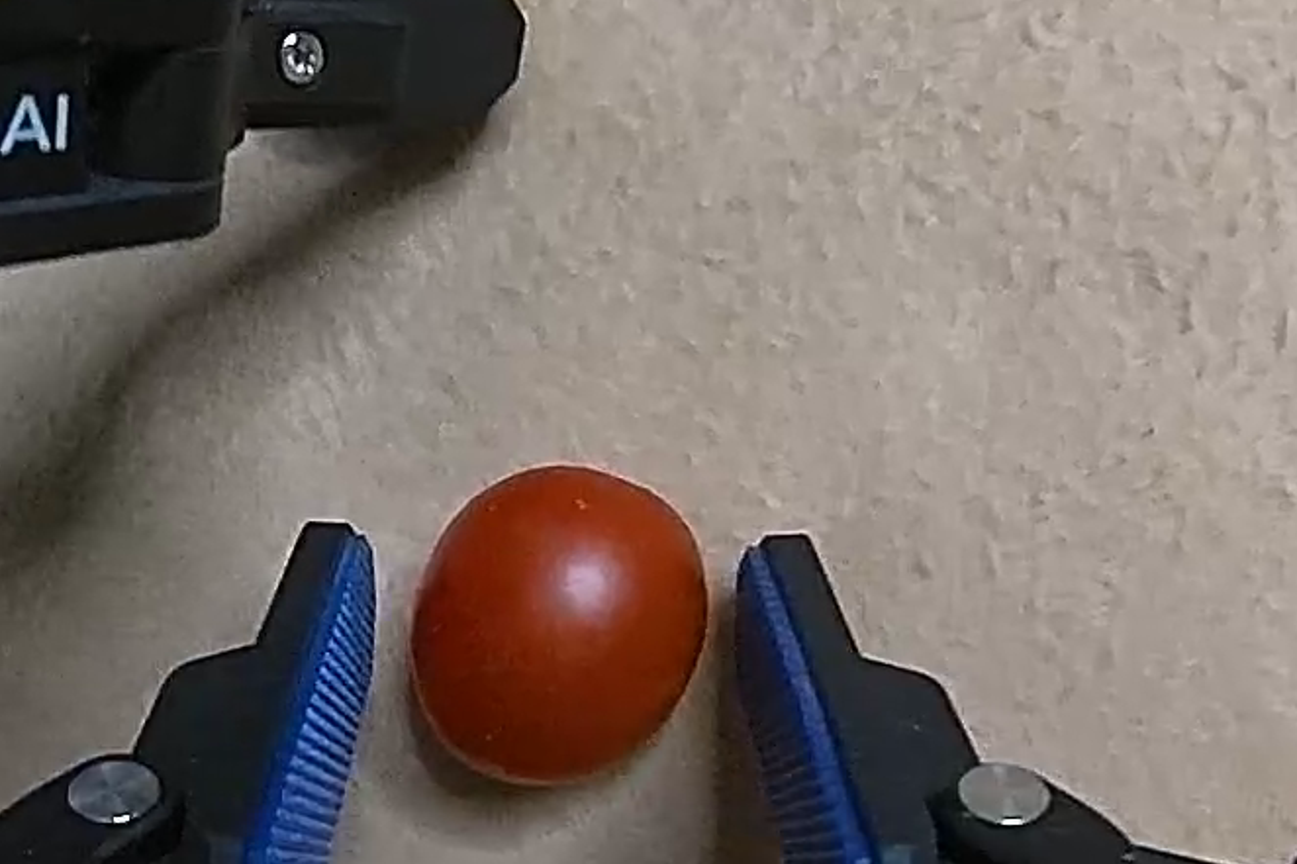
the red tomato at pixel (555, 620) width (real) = 1.2 inches
